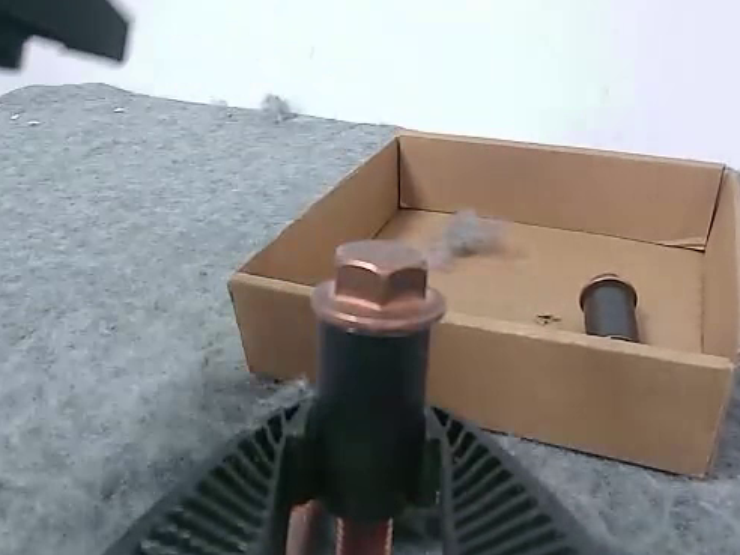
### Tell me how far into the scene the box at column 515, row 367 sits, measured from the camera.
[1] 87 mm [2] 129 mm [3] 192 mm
[3]

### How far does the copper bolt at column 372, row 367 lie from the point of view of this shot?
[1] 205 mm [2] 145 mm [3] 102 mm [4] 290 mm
[3]

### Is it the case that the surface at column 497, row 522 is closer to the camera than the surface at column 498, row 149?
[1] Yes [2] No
[1]

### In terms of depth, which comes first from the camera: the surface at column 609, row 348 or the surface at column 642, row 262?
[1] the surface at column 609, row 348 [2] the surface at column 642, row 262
[1]

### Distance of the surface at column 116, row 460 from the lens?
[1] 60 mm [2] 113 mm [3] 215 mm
[3]

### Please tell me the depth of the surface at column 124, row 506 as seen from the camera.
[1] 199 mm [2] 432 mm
[1]

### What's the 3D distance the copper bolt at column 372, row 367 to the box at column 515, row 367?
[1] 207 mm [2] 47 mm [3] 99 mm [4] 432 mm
[3]

